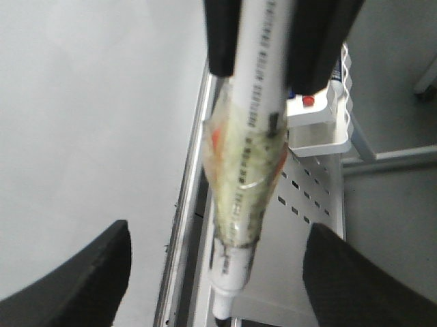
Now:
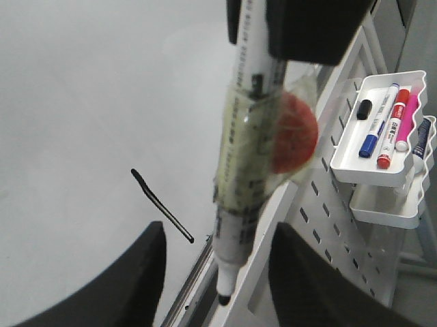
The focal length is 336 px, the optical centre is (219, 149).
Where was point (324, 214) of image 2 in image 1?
hidden
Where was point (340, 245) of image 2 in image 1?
[289, 185]
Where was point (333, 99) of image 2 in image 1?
hidden
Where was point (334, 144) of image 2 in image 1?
hidden
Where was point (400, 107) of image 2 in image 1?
hidden
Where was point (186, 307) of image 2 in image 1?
[166, 322]
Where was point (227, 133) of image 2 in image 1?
moved
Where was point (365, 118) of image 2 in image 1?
hidden
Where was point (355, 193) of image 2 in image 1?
[291, 133]
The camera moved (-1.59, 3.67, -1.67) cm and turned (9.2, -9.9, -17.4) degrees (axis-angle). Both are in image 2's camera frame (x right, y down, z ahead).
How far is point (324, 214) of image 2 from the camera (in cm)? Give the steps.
In image 1: hidden, so can't triangulate
Depth ≈ 43.2 cm
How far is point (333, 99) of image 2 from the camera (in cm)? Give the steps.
In image 1: hidden, so can't triangulate
Depth ≈ 45.7 cm
